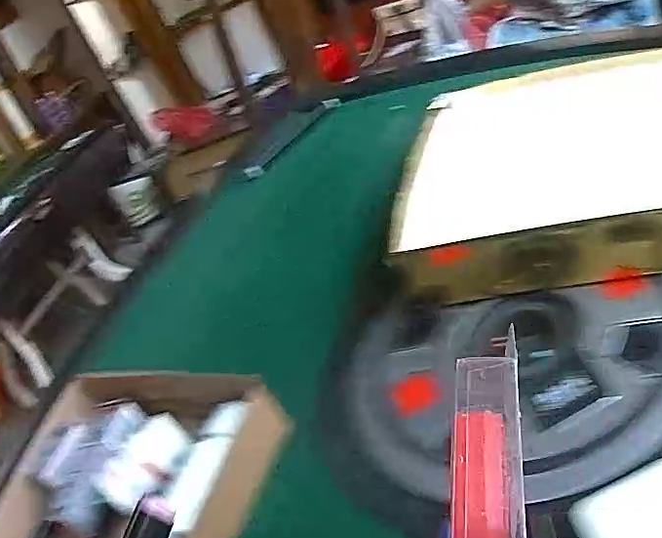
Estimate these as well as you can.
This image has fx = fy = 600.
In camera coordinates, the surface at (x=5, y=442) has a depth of 88.3 inches.
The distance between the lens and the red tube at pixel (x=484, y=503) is 4.4 inches.
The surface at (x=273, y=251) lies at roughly 19.8 inches from the camera.
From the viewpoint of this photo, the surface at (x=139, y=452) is 12.8 inches away.
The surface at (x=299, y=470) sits 11.8 inches from the camera.
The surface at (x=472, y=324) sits 12.6 inches from the camera.
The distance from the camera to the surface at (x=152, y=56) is 111.9 inches.
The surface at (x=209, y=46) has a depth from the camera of 110.8 inches.
